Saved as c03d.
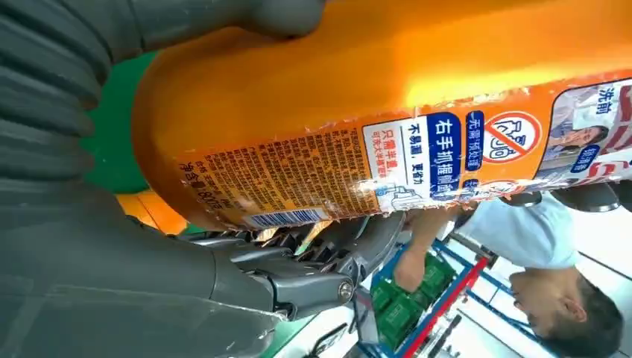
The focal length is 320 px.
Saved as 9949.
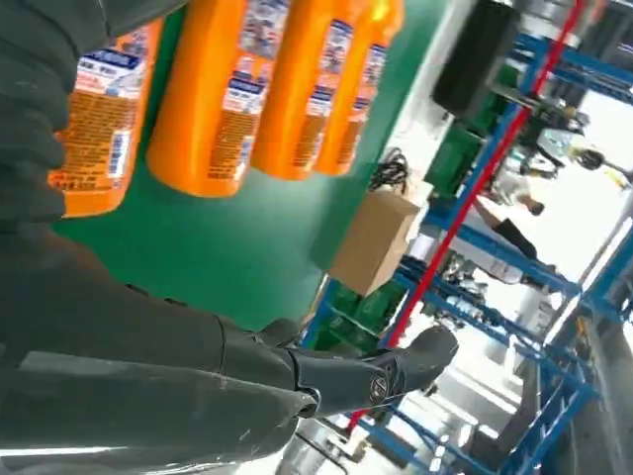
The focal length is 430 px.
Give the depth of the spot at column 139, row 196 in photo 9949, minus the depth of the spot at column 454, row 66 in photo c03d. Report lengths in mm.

338

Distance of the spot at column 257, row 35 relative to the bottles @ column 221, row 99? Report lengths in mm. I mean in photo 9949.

60

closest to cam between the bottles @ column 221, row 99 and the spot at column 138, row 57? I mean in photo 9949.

spot at column 138, row 57

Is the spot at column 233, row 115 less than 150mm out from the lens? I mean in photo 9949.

No.

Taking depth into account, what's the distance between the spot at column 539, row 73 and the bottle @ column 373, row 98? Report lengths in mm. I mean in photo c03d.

42

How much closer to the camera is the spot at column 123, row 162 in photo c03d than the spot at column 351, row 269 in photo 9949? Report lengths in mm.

716

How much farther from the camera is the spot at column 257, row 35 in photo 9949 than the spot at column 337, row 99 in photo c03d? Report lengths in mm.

260

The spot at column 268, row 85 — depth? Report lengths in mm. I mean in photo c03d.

96

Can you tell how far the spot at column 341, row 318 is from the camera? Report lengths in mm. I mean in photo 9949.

3171

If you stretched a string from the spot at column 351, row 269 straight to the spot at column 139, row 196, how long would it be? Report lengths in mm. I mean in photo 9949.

652

